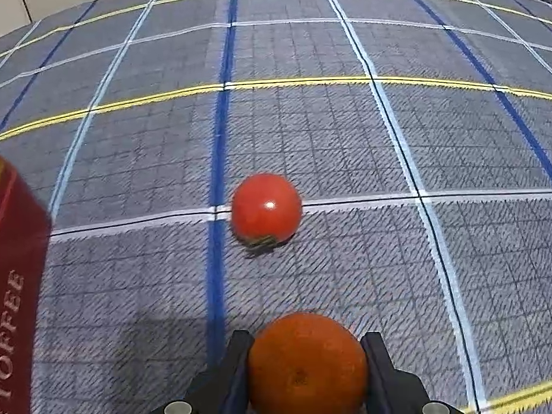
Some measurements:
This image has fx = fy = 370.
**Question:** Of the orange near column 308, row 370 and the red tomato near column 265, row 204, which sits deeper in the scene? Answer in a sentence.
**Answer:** In this photo, of the orange near column 308, row 370 and the red tomato near column 265, row 204, the more distant one is the red tomato.

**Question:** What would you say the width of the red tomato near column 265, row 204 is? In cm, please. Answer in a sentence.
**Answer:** To fit around the red tomato near column 265, row 204, the fingers should spread 2.9 centimetres.

